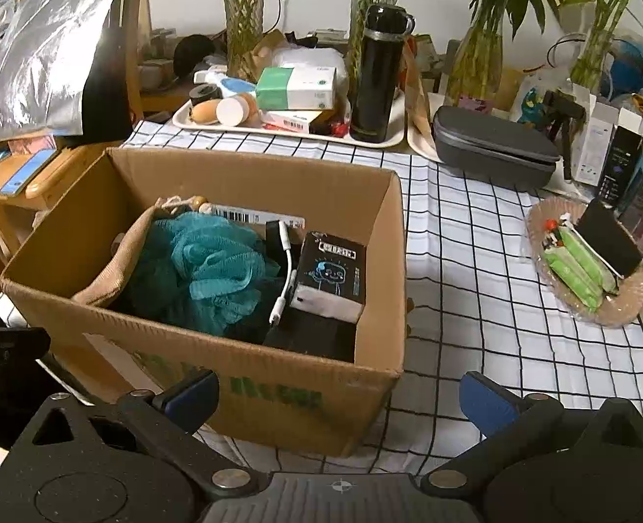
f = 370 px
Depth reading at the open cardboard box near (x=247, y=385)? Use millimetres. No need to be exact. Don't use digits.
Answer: one hundred ninety-four millimetres
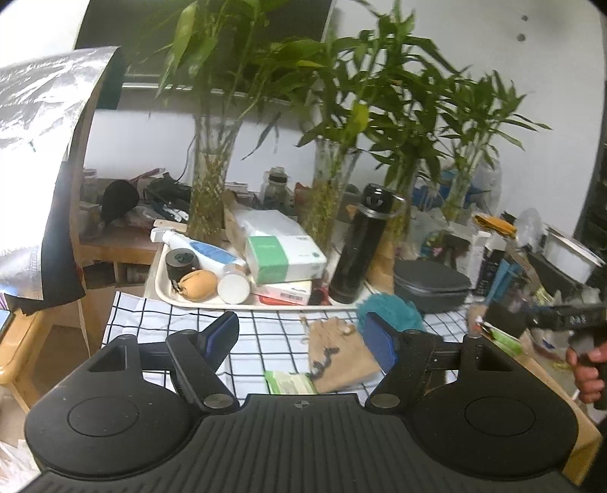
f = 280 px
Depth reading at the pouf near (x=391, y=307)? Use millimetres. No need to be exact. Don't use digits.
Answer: four hundred twenty-six millimetres
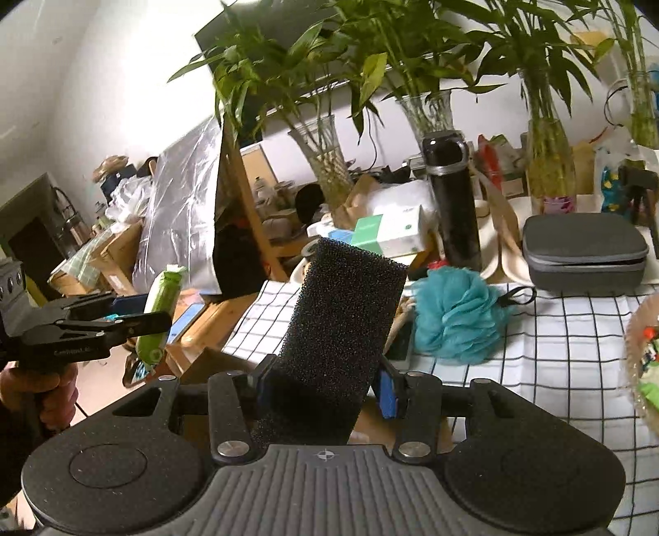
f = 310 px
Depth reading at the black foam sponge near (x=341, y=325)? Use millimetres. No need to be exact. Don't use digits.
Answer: one hundred eleven millimetres
